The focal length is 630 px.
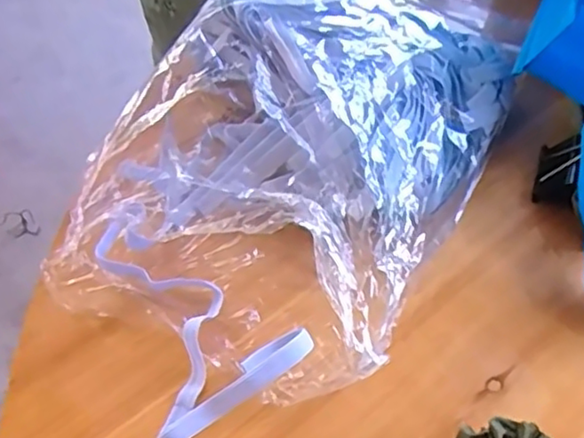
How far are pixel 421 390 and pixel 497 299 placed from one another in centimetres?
8.1

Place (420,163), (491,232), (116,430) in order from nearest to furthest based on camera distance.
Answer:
(116,430)
(420,163)
(491,232)

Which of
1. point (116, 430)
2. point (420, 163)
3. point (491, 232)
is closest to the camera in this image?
point (116, 430)

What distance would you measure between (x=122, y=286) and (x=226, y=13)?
20.7 cm

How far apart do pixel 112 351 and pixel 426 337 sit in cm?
19.4

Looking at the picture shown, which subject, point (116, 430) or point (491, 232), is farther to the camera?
point (491, 232)

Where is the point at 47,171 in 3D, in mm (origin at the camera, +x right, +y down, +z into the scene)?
(-575, -111, 1456)

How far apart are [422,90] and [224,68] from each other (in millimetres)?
131

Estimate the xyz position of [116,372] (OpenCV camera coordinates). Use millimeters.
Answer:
(-106, 94, 372)

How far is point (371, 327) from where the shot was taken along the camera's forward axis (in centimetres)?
30.2

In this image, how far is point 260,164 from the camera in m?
0.431

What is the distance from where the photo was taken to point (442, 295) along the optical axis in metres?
0.404

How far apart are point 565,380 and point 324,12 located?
0.289 meters

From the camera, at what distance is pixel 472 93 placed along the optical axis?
0.441 metres

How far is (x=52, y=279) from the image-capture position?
1.305ft

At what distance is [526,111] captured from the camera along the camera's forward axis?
1.637 feet

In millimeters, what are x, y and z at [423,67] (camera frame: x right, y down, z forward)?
(88, -102, 433)

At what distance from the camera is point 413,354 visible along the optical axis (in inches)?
14.93

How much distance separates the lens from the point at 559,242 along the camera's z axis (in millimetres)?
429

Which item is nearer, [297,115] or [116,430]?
[116,430]

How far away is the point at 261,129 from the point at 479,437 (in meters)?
0.234

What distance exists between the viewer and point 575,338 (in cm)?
38.3

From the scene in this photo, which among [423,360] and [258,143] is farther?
[258,143]
